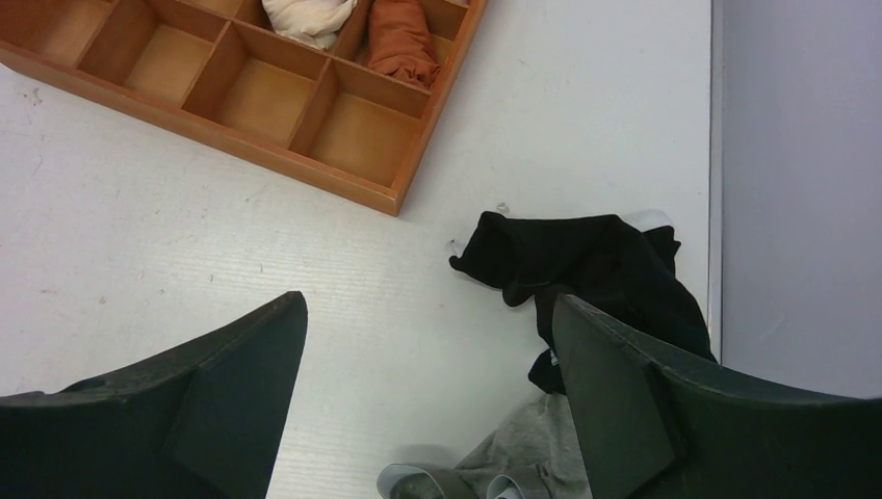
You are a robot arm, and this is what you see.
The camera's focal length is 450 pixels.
[request] Which thirds line would the black garment @ (x=586, y=257) have to cross the centre of the frame to reach: left or right?
[reply] Left.
[request] Suppose the black garment @ (x=586, y=257) gets flicked horizontally so it leaves the picture as soon as possible. Does it go right or left?
[reply] Right.
